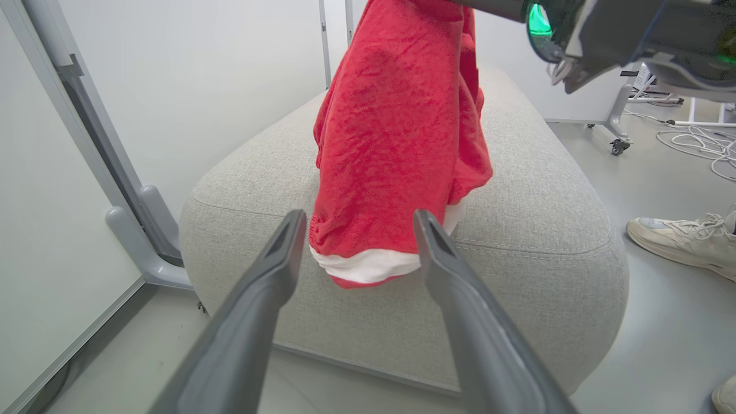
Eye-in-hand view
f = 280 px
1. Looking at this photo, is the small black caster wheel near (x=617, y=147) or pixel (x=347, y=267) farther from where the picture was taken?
small black caster wheel near (x=617, y=147)
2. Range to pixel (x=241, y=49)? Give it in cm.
81.4
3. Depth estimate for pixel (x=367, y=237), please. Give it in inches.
8.3
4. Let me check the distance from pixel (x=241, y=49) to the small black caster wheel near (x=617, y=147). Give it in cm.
144.9
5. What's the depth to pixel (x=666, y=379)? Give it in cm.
43.4
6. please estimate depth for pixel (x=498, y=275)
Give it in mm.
259
